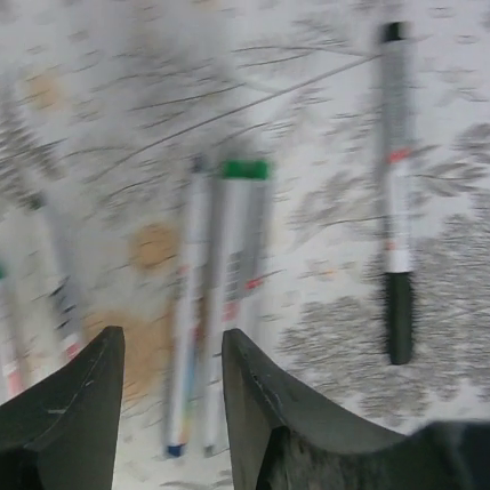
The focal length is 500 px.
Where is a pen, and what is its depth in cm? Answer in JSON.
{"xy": [197, 189], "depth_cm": 21.0}
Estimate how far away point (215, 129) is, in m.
0.209
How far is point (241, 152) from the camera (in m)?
0.210
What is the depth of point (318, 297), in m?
0.221
